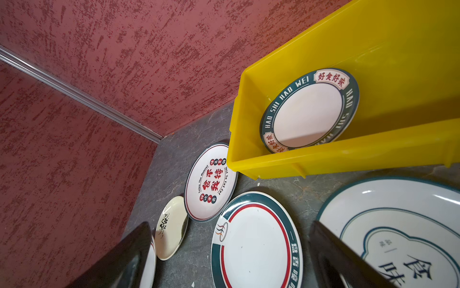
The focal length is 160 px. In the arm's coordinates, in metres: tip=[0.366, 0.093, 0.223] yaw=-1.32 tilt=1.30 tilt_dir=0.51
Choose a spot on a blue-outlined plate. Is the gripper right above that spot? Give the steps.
Blue-outlined plate: at (256, 247)
Where the gripper would land: (329, 264)
Gap right in the image ≈ -0.109 m
Gap up in the image ≈ 0.031 m
Image right, in the arm's axes = (cos(yaw), sin(yaw)) = (cos(-1.32), sin(-1.32)) = (0.248, -0.969)
Image up, in the arm's axes = (-sin(yaw), cos(yaw)) = (0.969, 0.248)
Move = gap right * image right + gap up * image up = -0.109 * (0.248, -0.969) + 0.031 * (0.969, 0.248) = (0.003, 0.113) m
New position = tip + move = (0.366, 0.093) + (0.003, 0.113) = (0.369, 0.206) m
Length of the move = sqrt(0.003^2 + 0.113^2) = 0.113 m
Lined up (within 0.02 m)? 0.113 >= 0.02, so no
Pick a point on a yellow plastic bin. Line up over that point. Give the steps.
Yellow plastic bin: at (393, 41)
Where the gripper would land: (329, 264)
Gap right in the image ≈ 0.220 m
Gap up in the image ≈ 0.273 m
Image right, in the arm's axes = (cos(yaw), sin(yaw)) = (cos(-1.32), sin(-1.32)) = (0.248, -0.969)
Image up, in the arm's axes = (-sin(yaw), cos(yaw)) = (0.969, 0.248)
Move = gap right * image right + gap up * image up = 0.220 * (0.248, -0.969) + 0.273 * (0.969, 0.248) = (0.319, -0.145) m
New position = tip + move = (0.366, 0.093) + (0.319, -0.145) = (0.685, -0.052) m
Length of the move = sqrt(0.319^2 + (-0.145)^2) = 0.350 m
Lined up already (within 0.02 m)? 0.350 >= 0.02, so no
